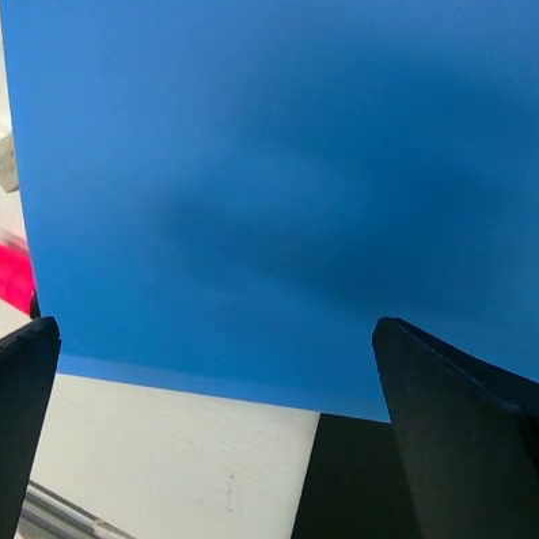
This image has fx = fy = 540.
If things can only be pushed leftward in the camera's view, which of the blue folder at [323, 124] or the pink marker at [4, 273] should be pushed to widen the gap between them? The pink marker.
Tapping the pink marker at [4, 273] on its right edge sends it which way, toward the centre or away from the centre of the image? Away from the centre.
To guard the grey eraser at [0, 163] against a sideways collision with the blue folder at [323, 124], on which side of the grey eraser at [0, 163] should a bumper go, left or right? Right.
